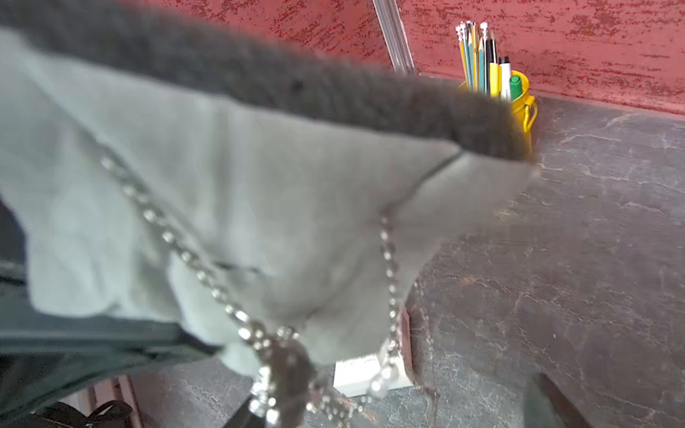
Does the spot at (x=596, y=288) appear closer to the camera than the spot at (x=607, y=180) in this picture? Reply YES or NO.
YES

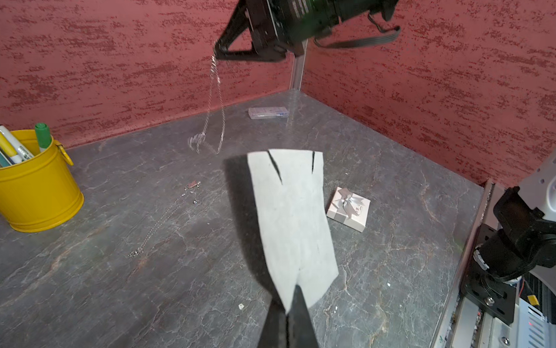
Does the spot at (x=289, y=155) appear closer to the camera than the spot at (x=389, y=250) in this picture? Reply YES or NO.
YES

